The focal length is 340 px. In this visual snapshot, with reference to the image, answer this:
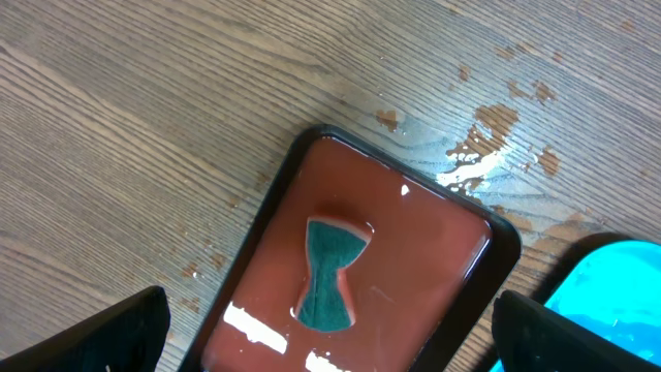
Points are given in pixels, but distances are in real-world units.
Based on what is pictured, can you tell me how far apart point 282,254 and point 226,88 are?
0.500ft

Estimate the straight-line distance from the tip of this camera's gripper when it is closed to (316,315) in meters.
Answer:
0.193

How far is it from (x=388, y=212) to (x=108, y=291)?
27.8cm

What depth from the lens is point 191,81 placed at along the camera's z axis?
290mm

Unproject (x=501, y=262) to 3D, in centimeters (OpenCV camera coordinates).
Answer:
(13.1, 5.9, 25.8)

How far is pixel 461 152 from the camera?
27.8 centimetres

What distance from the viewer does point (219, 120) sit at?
0.292 metres

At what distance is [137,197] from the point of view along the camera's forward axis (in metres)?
0.307

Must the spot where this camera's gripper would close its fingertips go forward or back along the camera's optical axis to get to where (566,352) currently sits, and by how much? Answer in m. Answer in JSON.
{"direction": "back", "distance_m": 0.028}

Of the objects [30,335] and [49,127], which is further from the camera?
[30,335]

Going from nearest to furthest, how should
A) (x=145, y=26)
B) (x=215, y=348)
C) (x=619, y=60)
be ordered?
(x=619, y=60)
(x=145, y=26)
(x=215, y=348)

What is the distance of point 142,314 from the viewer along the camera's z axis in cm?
8.2

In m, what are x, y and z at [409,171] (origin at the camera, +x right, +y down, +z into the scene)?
(0.064, -0.013, 0.279)

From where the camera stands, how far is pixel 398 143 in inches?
11.08

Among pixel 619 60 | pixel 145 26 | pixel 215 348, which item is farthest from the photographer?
pixel 215 348

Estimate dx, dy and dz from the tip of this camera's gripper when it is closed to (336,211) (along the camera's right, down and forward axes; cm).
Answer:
(0.4, -1.3, 19.3)

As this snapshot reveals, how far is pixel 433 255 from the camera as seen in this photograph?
0.940 feet

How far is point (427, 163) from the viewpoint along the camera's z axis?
0.923ft

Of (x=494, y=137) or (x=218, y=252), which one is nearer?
(x=494, y=137)

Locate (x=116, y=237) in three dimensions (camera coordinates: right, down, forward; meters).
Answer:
(-0.203, 0.047, 0.313)

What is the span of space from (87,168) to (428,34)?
12.76 inches

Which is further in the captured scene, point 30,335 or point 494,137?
point 30,335

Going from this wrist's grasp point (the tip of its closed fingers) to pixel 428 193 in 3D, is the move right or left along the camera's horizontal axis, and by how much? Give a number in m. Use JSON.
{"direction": "right", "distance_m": 0.081}

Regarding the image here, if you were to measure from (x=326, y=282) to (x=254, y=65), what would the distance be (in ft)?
0.626

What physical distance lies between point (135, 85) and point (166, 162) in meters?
0.073

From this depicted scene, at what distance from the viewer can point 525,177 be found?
27.6 cm

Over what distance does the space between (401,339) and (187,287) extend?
0.202 meters
